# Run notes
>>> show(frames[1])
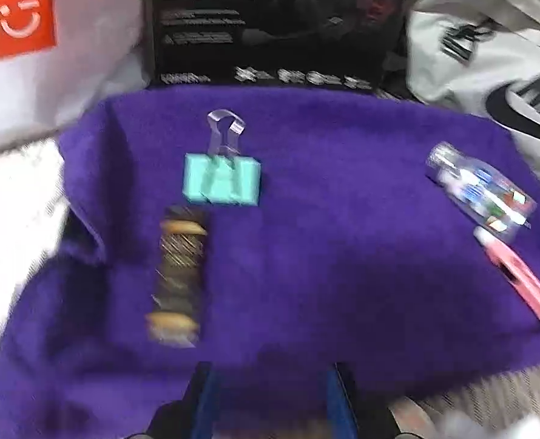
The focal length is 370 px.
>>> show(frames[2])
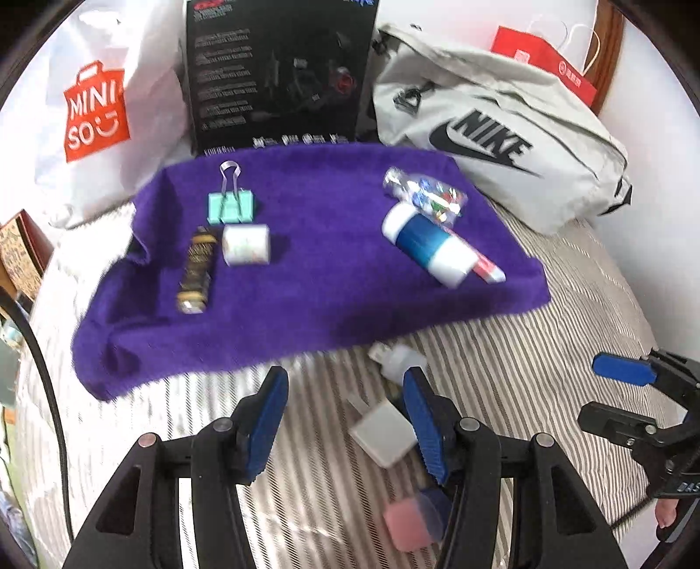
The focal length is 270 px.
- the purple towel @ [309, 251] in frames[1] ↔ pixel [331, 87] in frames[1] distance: 192 mm.
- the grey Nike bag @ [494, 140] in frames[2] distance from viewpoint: 233 mm.
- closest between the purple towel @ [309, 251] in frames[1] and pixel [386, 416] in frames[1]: Pixel [386, 416] in frames[1].
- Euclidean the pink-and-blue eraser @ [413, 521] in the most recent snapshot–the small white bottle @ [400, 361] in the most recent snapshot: 94 mm.
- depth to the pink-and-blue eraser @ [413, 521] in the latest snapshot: 103 mm.
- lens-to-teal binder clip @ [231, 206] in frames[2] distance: 211 mm.
